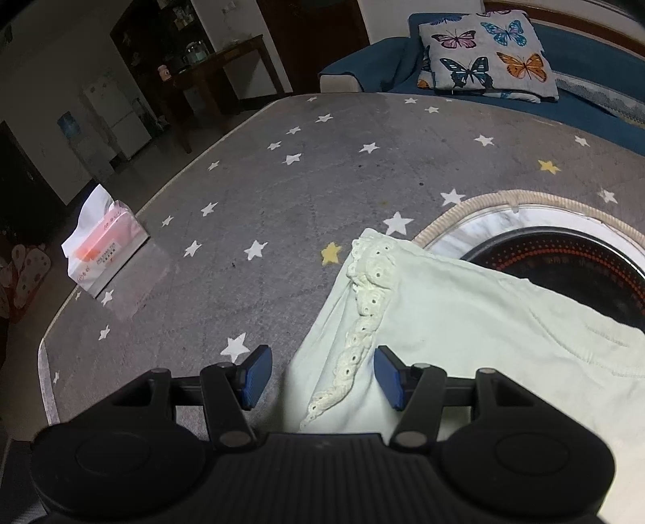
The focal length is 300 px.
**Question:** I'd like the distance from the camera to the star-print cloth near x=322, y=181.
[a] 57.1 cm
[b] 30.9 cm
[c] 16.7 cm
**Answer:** b

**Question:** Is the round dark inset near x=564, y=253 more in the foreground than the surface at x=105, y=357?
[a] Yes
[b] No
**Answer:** a

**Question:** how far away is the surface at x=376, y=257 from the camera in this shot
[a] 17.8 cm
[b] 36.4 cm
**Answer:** a

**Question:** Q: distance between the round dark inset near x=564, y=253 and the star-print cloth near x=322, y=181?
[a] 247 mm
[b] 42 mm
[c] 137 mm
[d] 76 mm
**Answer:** a

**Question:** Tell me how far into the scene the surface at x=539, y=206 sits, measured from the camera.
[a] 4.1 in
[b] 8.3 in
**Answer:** b

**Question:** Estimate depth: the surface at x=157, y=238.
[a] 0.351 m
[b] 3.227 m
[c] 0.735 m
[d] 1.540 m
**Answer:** a

